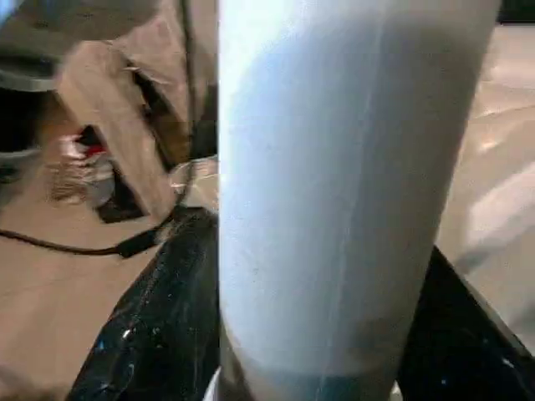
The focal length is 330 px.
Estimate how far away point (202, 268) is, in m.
0.070
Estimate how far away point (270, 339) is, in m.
0.063
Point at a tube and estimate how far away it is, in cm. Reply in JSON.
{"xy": [346, 98], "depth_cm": 4.6}
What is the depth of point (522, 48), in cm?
40.1
